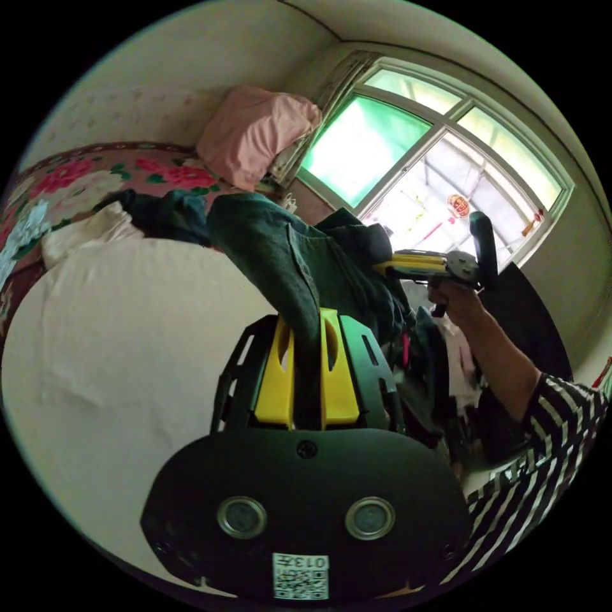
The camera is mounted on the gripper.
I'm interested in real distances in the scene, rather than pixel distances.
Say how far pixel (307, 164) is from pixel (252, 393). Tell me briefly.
Somewhere around 215.3cm.
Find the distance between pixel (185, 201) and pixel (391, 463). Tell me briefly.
Roughly 94.5cm.
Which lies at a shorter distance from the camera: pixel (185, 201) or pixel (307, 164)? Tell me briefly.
Looks like pixel (185, 201).
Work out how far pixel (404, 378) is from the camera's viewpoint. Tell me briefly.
About 57.4cm.
